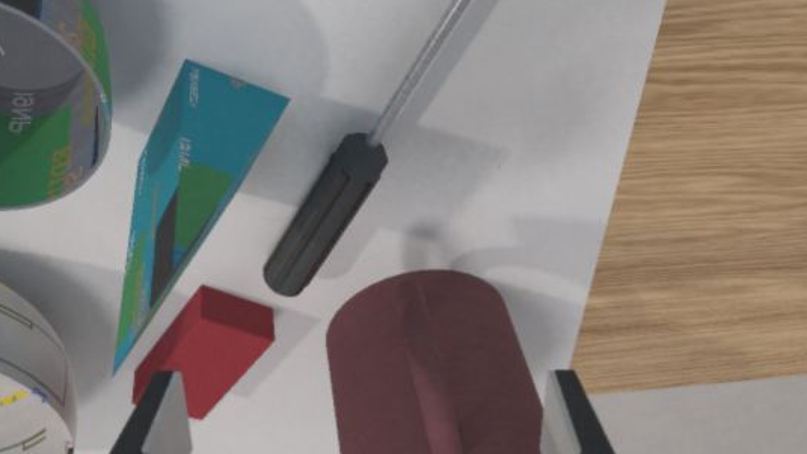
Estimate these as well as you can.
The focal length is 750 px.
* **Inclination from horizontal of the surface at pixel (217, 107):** 90°
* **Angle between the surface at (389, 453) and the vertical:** 0°
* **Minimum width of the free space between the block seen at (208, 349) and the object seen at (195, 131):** 2.0 inches
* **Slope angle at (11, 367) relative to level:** 90°
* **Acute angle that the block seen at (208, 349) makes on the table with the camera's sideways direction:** 52°
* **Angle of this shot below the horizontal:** 45°
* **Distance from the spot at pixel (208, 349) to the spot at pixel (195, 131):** 4.8 inches
